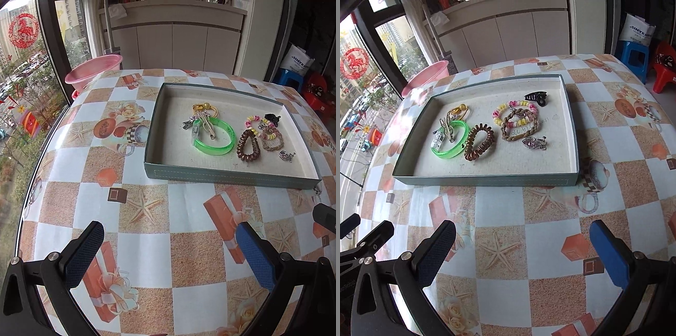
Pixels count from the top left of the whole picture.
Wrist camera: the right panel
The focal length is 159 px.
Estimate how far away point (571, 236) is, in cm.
16.6
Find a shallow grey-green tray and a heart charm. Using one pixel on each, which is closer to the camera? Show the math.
Shallow grey-green tray: pixel (485, 180), depth ≈ 18.6 cm
Heart charm: pixel (532, 142), depth ≈ 21.7 cm
Depths: 18.6 < 21.7
Answer: shallow grey-green tray
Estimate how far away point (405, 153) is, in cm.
23.8
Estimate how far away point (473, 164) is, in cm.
22.6
